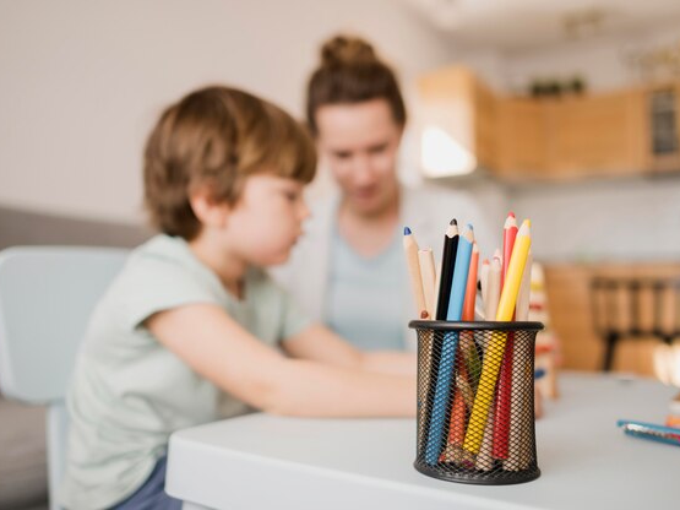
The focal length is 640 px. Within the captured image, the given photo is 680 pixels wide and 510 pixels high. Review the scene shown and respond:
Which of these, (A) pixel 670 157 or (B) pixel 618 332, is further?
(A) pixel 670 157

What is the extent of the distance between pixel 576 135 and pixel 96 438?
4.71 m

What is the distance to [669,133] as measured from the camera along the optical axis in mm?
4532

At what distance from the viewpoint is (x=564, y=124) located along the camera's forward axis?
4917mm

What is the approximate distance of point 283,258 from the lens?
966 millimetres

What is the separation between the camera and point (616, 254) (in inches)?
191

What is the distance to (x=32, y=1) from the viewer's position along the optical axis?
202cm

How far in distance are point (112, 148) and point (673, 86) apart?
395 centimetres

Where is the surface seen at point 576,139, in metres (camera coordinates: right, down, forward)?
(1.81, -0.89, 4.85)

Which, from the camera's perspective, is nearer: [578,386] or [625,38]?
[578,386]

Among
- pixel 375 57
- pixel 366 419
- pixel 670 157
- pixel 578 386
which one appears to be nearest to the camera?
pixel 366 419

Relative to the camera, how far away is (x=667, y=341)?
3.63m

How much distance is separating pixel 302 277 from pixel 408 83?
323 centimetres

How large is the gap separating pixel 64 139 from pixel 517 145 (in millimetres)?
3604

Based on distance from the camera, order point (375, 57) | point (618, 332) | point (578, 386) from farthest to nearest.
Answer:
point (618, 332), point (375, 57), point (578, 386)

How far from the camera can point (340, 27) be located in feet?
11.8

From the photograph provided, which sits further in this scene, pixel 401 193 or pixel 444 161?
pixel 444 161

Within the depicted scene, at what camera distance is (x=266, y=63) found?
3.09 metres

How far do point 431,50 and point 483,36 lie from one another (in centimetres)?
49

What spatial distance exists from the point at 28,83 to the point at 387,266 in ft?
4.32

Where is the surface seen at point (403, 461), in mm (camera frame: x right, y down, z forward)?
(48, 157, 482)

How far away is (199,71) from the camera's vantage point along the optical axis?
8.81 feet

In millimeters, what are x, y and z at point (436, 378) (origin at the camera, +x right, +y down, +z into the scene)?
(68, 87, 449)
